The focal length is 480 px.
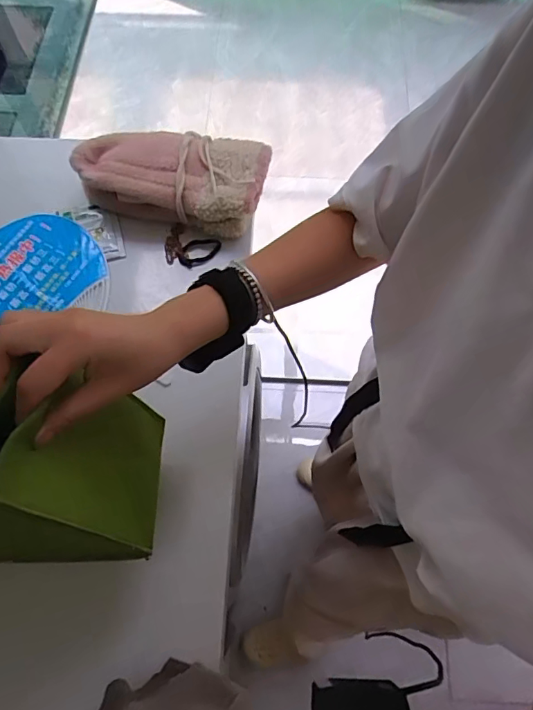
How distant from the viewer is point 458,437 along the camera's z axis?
333mm

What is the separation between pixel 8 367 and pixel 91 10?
8.668ft

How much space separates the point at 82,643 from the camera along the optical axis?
1.506 feet

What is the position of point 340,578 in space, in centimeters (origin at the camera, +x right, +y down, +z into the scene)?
(10.6, 32.3, 70.0)

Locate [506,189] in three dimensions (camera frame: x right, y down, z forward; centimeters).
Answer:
(13.9, -9.6, 28.2)

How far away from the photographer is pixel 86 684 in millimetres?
448

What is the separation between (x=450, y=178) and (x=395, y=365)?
174mm

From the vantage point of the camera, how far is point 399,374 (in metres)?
0.43

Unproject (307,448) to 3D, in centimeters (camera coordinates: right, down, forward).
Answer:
(12.1, 27.6, 142.5)

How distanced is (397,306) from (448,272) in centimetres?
7.8

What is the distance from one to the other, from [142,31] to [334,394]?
179.8cm

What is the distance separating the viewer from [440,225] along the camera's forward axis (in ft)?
1.09

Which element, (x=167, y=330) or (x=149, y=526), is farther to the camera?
(x=149, y=526)

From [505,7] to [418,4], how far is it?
0.39 metres

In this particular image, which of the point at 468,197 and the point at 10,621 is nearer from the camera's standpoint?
the point at 468,197

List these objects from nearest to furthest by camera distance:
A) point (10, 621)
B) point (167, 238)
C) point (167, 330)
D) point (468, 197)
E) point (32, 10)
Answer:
point (468, 197) → point (167, 330) → point (10, 621) → point (167, 238) → point (32, 10)

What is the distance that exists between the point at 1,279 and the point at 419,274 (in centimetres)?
50.8

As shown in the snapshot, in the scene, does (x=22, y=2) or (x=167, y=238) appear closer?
(x=167, y=238)

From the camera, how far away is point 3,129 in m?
1.89

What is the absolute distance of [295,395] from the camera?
1502 mm

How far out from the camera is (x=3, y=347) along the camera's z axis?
0.30 m

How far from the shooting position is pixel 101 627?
0.47 m

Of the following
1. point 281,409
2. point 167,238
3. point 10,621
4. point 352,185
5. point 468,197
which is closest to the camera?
point 468,197
